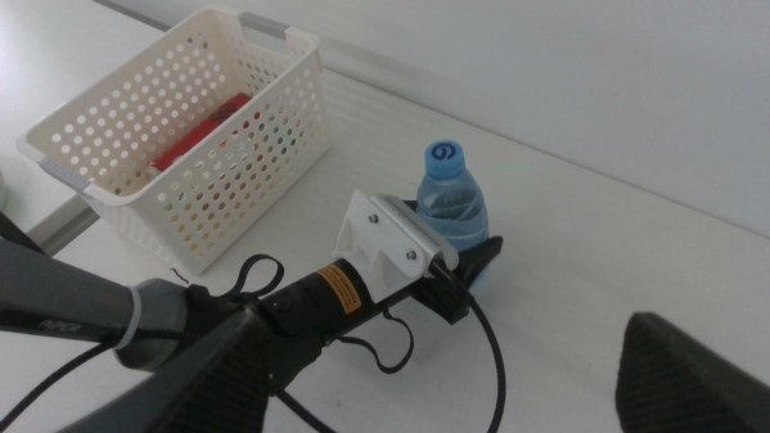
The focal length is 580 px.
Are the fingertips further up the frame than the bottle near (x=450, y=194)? no
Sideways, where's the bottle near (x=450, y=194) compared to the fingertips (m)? 0.023 metres to the right
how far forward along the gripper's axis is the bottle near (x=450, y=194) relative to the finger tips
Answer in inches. 12.9 inches
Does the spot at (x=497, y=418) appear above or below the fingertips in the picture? below
